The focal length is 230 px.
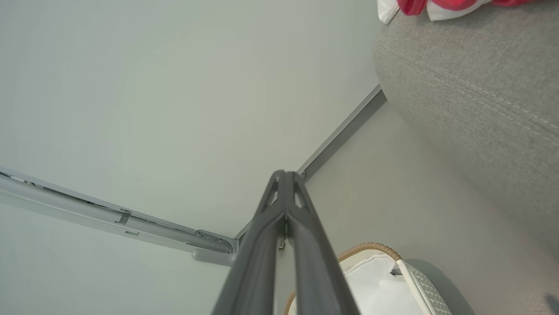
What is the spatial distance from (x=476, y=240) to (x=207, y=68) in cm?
66.1

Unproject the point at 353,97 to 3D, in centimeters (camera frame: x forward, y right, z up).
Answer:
(67.2, 21.6, 17.2)

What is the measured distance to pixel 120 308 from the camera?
1.797 feet

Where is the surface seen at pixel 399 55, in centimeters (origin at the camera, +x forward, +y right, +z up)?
(27.6, 14.5, 12.3)

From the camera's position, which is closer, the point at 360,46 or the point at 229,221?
the point at 360,46

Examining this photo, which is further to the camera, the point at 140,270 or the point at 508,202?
the point at 140,270

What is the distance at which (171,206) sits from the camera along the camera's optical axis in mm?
808

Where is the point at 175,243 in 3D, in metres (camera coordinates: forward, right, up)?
(0.760, -0.346, -0.288)

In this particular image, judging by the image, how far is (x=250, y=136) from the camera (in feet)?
2.287

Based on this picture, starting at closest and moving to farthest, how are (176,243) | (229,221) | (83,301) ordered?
(83,301) < (176,243) < (229,221)

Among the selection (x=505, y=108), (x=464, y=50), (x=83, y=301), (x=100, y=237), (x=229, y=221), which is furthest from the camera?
(x=229, y=221)

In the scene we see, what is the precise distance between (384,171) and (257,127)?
373 millimetres

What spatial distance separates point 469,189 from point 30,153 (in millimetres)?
1075

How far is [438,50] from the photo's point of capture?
0.220 metres

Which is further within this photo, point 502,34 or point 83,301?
point 83,301

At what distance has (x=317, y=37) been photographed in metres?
0.564

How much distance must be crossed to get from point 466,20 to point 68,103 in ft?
2.549

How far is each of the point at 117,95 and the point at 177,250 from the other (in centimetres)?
50.1

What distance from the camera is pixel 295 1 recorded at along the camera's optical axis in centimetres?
51.5

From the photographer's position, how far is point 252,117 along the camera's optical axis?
662 mm

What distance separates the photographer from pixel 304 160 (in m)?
0.780

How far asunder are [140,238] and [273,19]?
0.725m

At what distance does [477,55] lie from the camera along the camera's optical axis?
182mm
